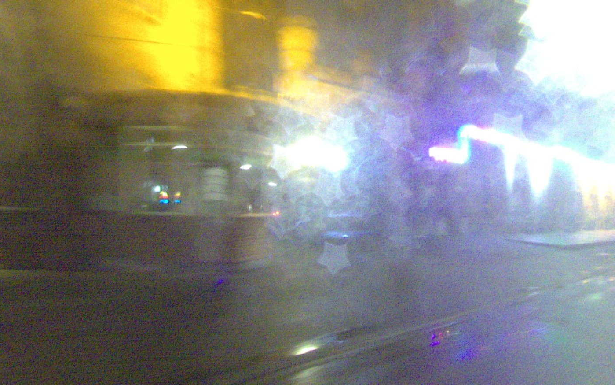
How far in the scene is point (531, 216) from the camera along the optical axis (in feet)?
82.5

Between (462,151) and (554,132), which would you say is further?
(554,132)

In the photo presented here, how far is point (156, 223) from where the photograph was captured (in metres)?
8.42

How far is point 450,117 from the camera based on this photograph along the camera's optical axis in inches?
868

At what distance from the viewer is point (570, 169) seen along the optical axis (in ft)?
96.5

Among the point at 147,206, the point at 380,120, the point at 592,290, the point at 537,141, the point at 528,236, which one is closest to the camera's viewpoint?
the point at 592,290

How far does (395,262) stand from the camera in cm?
1115

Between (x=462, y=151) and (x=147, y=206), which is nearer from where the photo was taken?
(x=147, y=206)

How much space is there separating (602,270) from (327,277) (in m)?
8.13

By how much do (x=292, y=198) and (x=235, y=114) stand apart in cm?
691

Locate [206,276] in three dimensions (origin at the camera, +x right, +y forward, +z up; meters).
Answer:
(-1.94, 8.22, -1.55)

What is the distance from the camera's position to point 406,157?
18.8m

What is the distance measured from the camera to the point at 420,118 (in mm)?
19245

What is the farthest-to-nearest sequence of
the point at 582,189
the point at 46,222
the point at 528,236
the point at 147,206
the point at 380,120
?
1. the point at 582,189
2. the point at 528,236
3. the point at 380,120
4. the point at 147,206
5. the point at 46,222

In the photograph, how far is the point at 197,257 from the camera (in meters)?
8.41

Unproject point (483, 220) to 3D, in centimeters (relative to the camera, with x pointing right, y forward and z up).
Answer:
(832, 2133, -131)

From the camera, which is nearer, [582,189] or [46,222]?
[46,222]

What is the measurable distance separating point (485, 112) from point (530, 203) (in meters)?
7.71

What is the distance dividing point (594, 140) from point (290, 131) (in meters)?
33.0

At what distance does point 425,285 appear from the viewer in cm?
882

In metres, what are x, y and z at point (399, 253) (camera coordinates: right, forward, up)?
(2.74, 13.34, -1.77)

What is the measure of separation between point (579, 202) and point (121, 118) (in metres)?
33.3

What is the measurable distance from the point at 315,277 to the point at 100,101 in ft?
16.8
